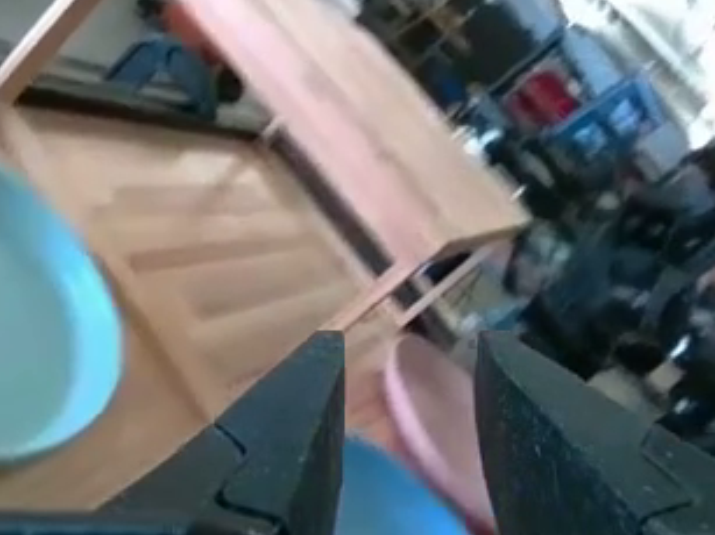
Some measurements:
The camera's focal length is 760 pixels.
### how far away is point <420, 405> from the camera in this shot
roughly 26.3 inches

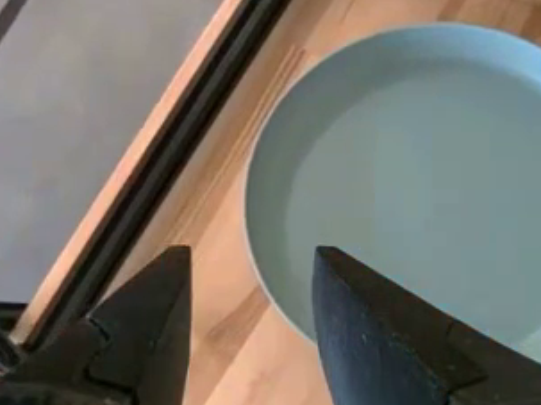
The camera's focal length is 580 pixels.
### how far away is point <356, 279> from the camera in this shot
roughly 3.6 inches

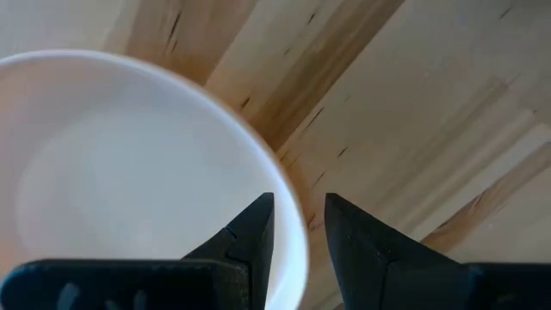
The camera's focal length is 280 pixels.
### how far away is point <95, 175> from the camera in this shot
roughly 5.7 inches

